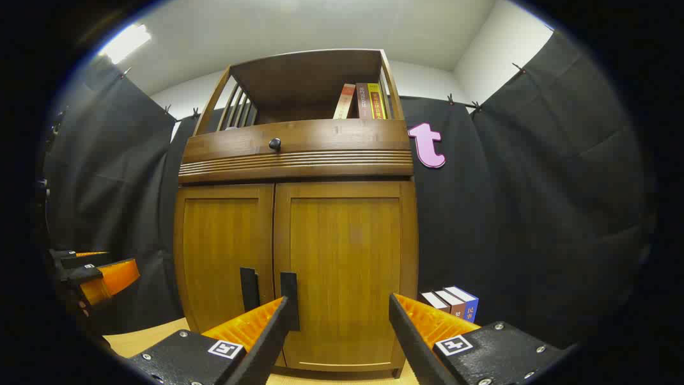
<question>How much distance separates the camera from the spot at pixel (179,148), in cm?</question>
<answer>100.7 centimeters</answer>
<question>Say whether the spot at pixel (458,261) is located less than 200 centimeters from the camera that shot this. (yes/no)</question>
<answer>yes</answer>
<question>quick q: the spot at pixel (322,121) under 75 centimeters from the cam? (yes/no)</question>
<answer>yes</answer>
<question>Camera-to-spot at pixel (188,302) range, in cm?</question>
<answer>34.0 centimeters</answer>
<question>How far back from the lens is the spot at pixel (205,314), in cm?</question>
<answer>33.9 centimeters</answer>
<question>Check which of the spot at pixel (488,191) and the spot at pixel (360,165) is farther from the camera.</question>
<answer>the spot at pixel (488,191)</answer>
